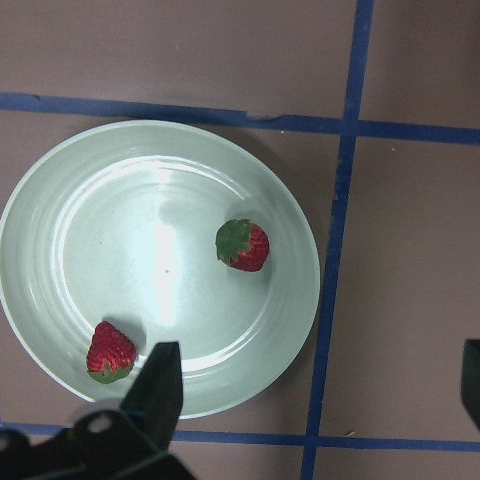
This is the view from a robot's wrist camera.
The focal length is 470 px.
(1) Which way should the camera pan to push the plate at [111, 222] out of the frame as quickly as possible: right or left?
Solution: right
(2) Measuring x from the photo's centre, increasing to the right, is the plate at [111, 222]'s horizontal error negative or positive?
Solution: negative
